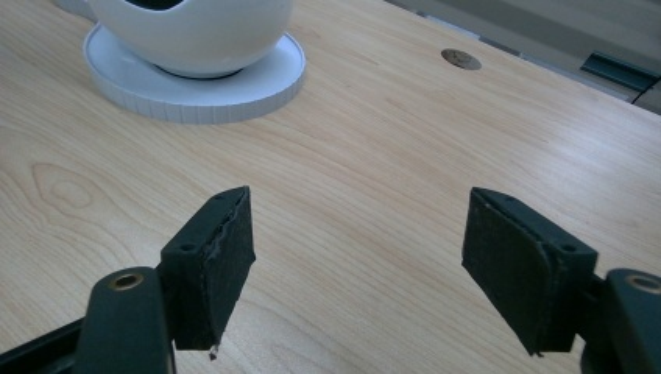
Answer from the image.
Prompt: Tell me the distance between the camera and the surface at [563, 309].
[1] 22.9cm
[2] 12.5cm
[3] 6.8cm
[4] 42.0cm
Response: [3]

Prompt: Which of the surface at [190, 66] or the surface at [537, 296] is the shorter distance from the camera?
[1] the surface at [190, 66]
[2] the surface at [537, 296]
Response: [2]

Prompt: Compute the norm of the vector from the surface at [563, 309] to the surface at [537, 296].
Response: 0.5cm

